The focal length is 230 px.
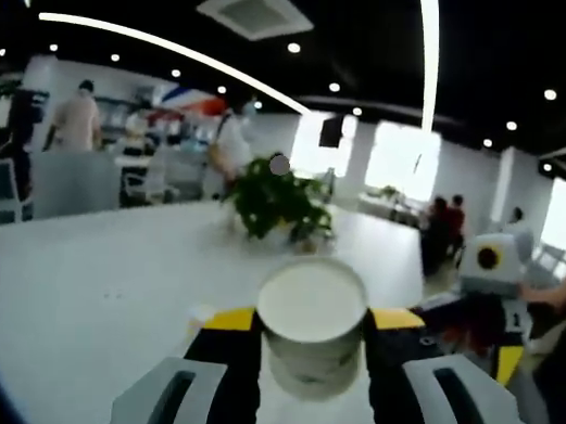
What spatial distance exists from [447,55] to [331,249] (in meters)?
2.96

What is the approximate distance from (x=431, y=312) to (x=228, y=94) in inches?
246.72

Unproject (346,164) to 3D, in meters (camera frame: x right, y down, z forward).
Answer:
(1.431, -1.096, 5.087)

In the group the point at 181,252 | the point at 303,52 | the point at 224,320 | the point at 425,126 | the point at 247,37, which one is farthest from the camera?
the point at 425,126

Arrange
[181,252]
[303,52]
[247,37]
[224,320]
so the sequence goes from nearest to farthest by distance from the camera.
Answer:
[224,320] → [181,252] → [247,37] → [303,52]

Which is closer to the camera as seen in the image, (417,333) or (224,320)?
(417,333)

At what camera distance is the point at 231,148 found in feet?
4.88

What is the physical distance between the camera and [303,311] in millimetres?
95

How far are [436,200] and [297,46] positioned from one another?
8.769 feet

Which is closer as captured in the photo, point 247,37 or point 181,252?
point 181,252

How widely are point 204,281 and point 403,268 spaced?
763 mm

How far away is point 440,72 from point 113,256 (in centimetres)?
382.8

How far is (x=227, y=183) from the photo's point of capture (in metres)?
1.49

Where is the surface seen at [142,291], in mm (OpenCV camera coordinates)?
(-320, 176, 430)

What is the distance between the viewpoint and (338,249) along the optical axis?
0.95 meters

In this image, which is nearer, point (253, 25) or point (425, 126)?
point (253, 25)

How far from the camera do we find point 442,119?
345.5cm

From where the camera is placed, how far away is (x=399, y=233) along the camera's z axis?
1444 mm

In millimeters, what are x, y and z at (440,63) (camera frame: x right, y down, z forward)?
(2036, -2008, 2066)

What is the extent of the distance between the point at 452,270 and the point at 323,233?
3.09 m

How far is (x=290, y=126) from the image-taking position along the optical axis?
5469 millimetres

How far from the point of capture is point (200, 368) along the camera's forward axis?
60mm

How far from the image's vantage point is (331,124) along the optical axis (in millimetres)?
2147
